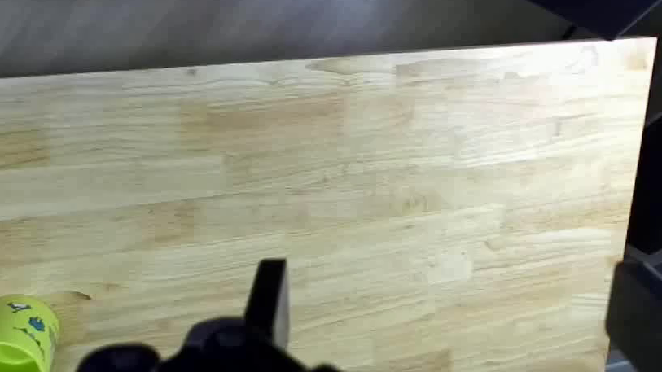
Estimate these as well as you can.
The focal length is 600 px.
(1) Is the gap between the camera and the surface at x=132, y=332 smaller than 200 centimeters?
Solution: yes
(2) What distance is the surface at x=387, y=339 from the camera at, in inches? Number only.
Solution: 30.4
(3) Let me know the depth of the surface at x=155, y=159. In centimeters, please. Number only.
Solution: 62.7
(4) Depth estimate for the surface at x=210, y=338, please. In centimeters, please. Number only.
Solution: 11.4
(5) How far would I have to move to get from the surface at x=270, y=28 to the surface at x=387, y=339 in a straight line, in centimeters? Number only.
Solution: 86.5
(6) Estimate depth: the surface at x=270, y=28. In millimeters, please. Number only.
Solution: 1395
